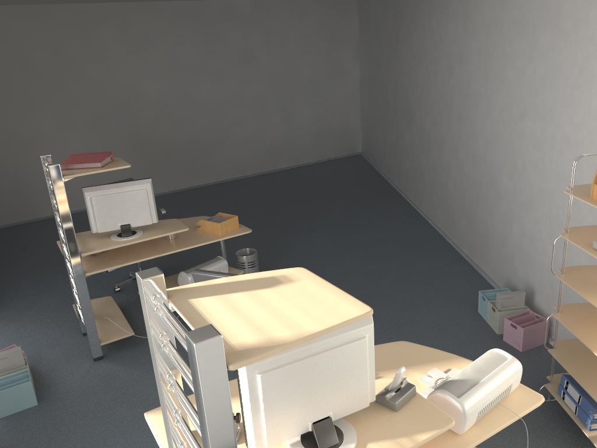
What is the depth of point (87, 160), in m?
3.853
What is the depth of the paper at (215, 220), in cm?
454.9
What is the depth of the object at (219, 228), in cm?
456.2
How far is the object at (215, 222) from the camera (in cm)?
454.3
